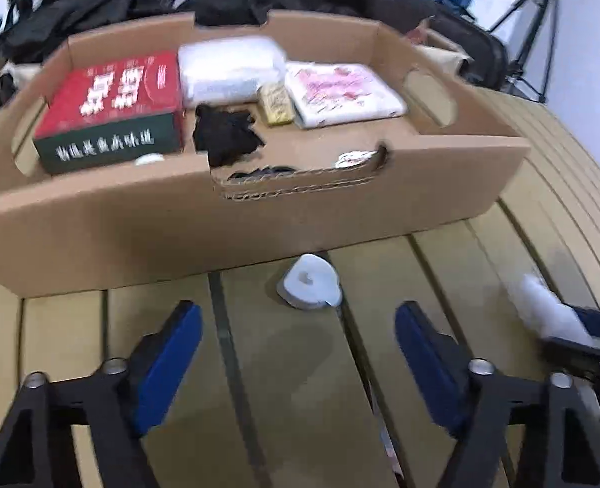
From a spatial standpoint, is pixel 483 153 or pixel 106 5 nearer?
pixel 483 153

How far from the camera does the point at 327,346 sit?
0.449 ft

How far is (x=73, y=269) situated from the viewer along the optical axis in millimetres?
110

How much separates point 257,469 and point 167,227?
0.340 feet

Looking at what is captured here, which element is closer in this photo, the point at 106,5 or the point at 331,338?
the point at 331,338

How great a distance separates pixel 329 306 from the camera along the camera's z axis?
0.485ft

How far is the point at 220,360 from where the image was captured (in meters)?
0.125

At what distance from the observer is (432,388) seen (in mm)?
76

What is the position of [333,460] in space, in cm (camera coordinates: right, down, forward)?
(1.4, 9.2, 10.7)

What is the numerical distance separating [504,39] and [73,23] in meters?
1.467

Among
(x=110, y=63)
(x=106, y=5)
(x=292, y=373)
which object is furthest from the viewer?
(x=106, y=5)

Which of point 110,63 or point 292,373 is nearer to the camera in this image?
point 292,373

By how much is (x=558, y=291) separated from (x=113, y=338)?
0.963 ft

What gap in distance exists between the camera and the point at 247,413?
0.114 meters

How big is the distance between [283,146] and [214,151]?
0.052m

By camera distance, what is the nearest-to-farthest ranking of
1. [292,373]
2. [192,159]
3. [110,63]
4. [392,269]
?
[192,159]
[292,373]
[392,269]
[110,63]

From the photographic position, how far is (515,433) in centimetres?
11.5

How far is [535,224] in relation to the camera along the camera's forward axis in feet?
0.700

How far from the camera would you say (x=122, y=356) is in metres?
0.116

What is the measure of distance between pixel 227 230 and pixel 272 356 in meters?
0.058

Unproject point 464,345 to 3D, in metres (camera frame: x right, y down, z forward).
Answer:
(0.089, 0.056, 0.145)

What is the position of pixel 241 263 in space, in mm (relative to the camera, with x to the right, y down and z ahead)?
(-28, 10, 148)

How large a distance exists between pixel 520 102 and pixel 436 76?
0.356 metres
